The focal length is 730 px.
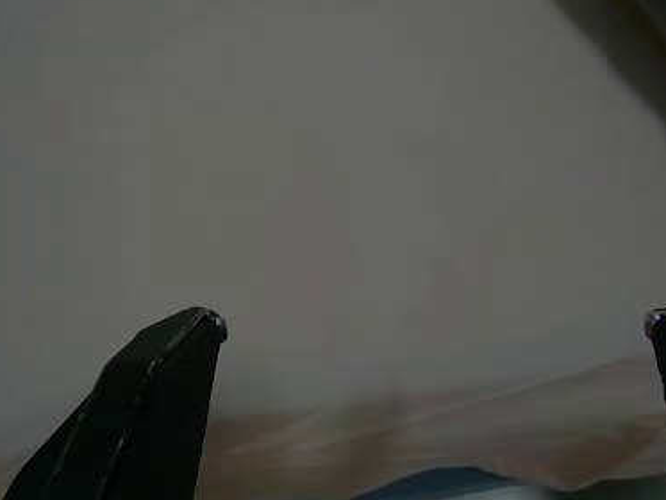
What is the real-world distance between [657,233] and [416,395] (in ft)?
0.466

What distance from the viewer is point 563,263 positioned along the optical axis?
1.126 feet

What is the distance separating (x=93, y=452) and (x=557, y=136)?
341 millimetres

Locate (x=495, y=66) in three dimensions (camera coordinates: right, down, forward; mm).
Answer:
(91, -102, 401)

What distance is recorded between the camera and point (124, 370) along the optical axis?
3.42 inches

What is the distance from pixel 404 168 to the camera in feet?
1.228

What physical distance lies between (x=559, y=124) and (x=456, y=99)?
0.057 metres

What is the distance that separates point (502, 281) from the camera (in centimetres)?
34.2

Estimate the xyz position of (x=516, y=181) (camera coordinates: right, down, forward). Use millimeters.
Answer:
(94, -35, 365)

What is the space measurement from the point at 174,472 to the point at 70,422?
15 millimetres

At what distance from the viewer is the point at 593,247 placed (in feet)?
1.131

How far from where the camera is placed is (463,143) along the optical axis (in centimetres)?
37.8

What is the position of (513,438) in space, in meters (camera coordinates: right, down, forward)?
(0.083, 0.087, 0.330)

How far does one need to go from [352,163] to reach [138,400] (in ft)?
1.002

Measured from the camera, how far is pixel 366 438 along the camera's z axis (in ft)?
1.085

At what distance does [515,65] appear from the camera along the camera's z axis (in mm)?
400

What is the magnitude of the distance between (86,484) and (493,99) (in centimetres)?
35.3

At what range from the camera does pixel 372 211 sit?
36.5 centimetres
